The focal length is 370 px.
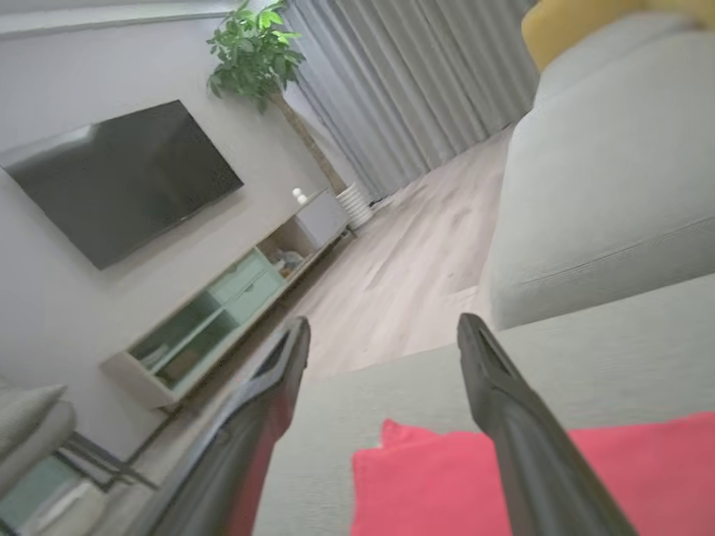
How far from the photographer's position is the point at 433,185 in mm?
3039

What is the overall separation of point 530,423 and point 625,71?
112.1cm

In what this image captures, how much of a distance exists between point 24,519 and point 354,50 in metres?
3.907

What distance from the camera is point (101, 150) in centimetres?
220.8

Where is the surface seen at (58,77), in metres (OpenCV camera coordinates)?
(-1.741, -1.108, 2.243)

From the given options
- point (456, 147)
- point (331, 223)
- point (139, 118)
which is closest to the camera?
point (139, 118)

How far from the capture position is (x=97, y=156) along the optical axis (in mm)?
2177

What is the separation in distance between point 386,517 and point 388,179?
156.33 inches

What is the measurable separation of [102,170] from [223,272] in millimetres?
871

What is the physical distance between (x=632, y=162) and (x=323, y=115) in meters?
3.832

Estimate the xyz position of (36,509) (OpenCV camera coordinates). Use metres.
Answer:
(-1.374, 1.026, 1.488)

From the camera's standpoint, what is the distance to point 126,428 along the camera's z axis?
1833mm

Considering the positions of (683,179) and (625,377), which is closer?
(625,377)

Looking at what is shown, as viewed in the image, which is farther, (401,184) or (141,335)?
(401,184)

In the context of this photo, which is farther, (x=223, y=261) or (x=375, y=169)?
(x=375, y=169)

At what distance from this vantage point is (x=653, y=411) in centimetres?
18.3

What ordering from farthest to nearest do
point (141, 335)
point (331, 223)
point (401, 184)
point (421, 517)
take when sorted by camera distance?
point (401, 184)
point (331, 223)
point (141, 335)
point (421, 517)

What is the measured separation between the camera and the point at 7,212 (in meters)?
1.841

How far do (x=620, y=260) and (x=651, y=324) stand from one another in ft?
0.588

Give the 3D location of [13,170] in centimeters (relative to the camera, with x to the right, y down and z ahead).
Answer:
(-169.4, -48.2, 187.1)

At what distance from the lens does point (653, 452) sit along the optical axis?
132mm

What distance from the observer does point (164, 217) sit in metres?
2.319

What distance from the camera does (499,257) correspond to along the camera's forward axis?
1.778 feet
